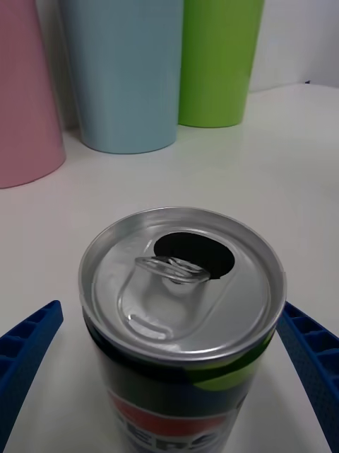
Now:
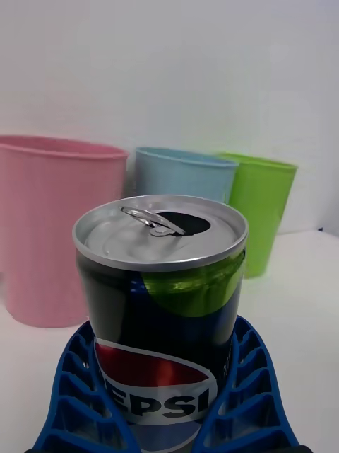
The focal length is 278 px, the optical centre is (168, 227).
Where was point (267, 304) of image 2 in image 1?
[245, 144]
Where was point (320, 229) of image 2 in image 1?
[308, 82]
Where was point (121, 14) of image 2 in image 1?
out of view
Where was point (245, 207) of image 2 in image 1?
[209, 25]
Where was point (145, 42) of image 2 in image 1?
out of view
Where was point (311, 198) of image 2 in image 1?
[296, 37]
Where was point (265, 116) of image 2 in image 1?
out of view
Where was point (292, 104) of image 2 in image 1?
out of view
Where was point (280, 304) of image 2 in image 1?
[260, 142]
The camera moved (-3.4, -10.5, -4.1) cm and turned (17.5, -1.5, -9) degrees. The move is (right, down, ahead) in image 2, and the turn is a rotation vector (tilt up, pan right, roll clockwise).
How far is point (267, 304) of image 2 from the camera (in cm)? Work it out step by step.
Match in image 1: (245, 144)
Lens distortion: small
With the camera's turn undone = (245, 144) rotated by (-17.5, 1.5, 9) degrees = (255, 244)
Parallax in y = 244 - 304 = -60 px
Pixels from centre = 244 - 227 = 17 px
Depth = (focal length * move down - pixels from centre * move ahead) / parallax = (278 * (-10.5) - 17 * (-4.1)) / (-60) = (-2919 - (-69.7)) / (-60) = -2849.3 / (-60) = 47.5 cm
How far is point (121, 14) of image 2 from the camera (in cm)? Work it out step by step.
Match in image 1: out of view, so can't triangulate
Depth: about 40.1 cm
